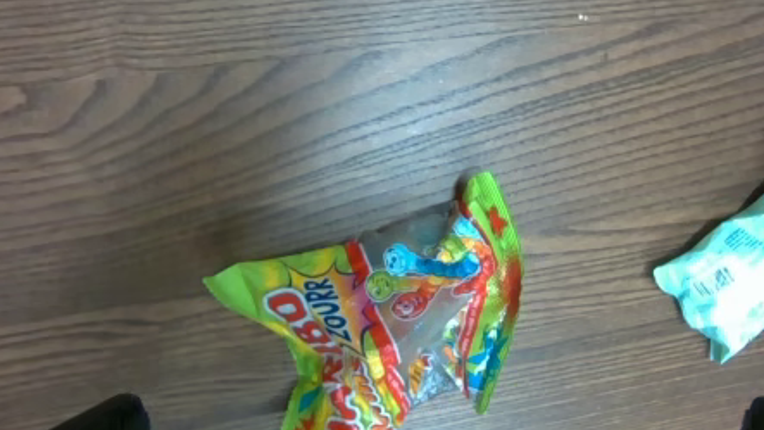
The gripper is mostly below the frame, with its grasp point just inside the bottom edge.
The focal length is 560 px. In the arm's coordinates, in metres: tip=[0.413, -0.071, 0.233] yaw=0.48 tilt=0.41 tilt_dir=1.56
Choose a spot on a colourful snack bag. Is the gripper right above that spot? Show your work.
Colourful snack bag: pixel (390, 306)
Spot straight below the gripper: (357, 254)
Gap right in the picture ≈ 0.015 m
Gap up in the picture ≈ -0.025 m
Picture right, in the arm's axes = (cos(yaw), sin(yaw)) = (cos(0.48), sin(0.48)) = (0.887, 0.462)
Picture up, in the arm's axes = (-sin(yaw), cos(yaw)) = (-0.462, 0.887)
Move = gap right * picture right + gap up * picture up = 0.015 * (0.887, 0.462) + (-0.025) * (-0.462, 0.887) = (0.025, -0.015) m
Target = tip + move = (0.413, -0.071) + (0.025, -0.015) = (0.438, -0.086) m
Length of the move = sqrt(0.025^2 + (-0.015)^2) = 0.029 m
Lined up (within 0.02 m)? 0.029 >= 0.02, so no
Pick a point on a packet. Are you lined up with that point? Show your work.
Packet: pixel (747, 273)
Spot straight below the gripper: (357, 254)
Gap right in the picture ≈ 0.246 m
Gap up in the picture ≈ -0.017 m
Picture right, in the arm's axes = (cos(yaw), sin(yaw)) = (cos(0.48), sin(0.48)) = (0.887, 0.462)
Picture up, in the arm's axes = (-sin(yaw), cos(yaw)) = (-0.462, 0.887)
Move = gap right * picture right + gap up * picture up = 0.246 * (0.887, 0.462) + (-0.017) * (-0.462, 0.887) = (0.226, 0.099) m
Target = tip + move = (0.413, -0.071) + (0.226, 0.099) = (0.639, 0.028) m
Length of the move = sqrt(0.226^2 + 0.099^2) = 0.247 m
Lined up (within 0.02 m)? 0.247 >= 0.02, so no
